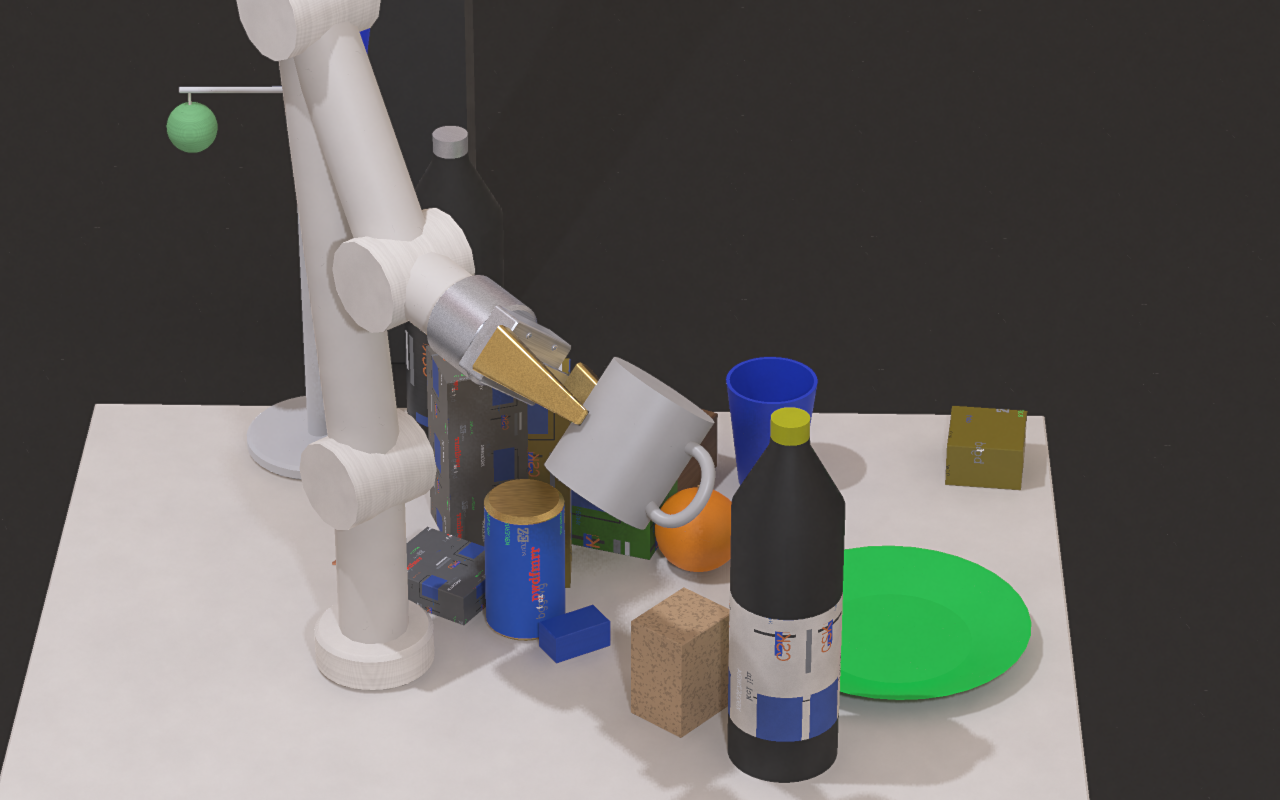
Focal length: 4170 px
Tell me the distance from the camera to the box near x=446, y=575.
=> It's about 3.49 m away.
Find the depth of the spot at pixel x=418, y=583.
=> That's 3.48 m.
What's the distance from my viewpoint to the block near x=574, y=634?
=> Approximately 3.42 m.
I'm checking: the mug near x=634, y=448 further than 7 m from the camera? Return a boolean.
=> false
how far apart the plate near x=925, y=623 and the spot at pixel x=798, y=670
=> It comes to 0.27 m.
What is the direct line distance between the mug near x=634, y=448 and the box near x=446, y=575?
=> About 0.52 m apart.
